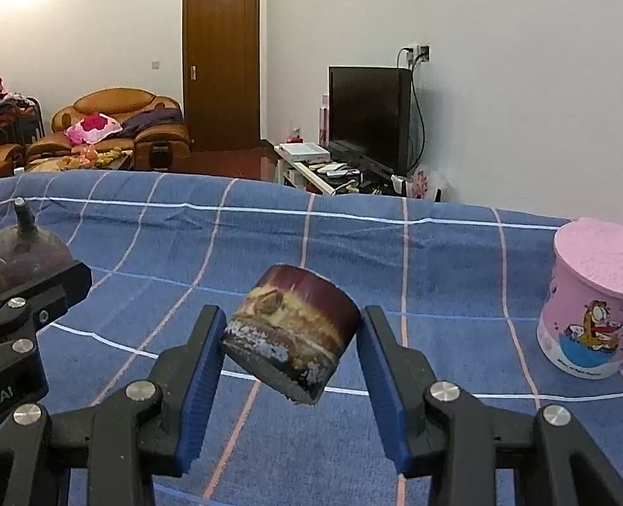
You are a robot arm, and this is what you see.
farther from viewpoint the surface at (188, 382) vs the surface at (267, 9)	the surface at (267, 9)
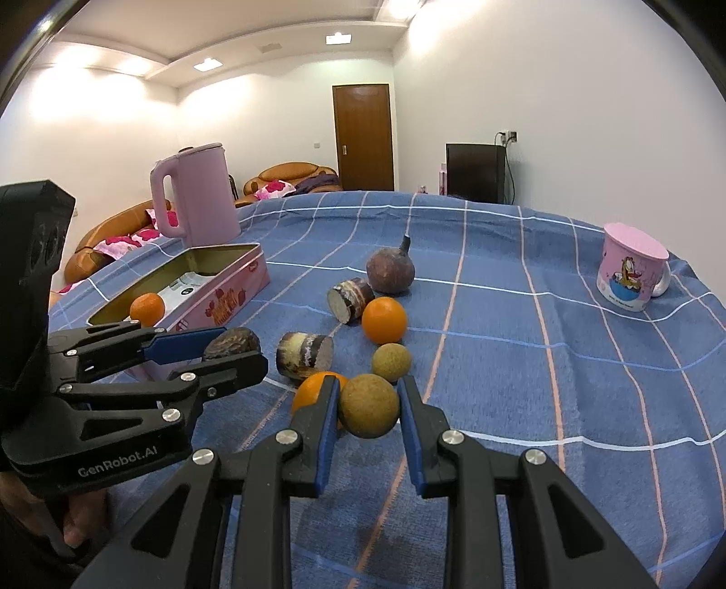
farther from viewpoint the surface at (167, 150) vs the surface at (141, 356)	the surface at (167, 150)
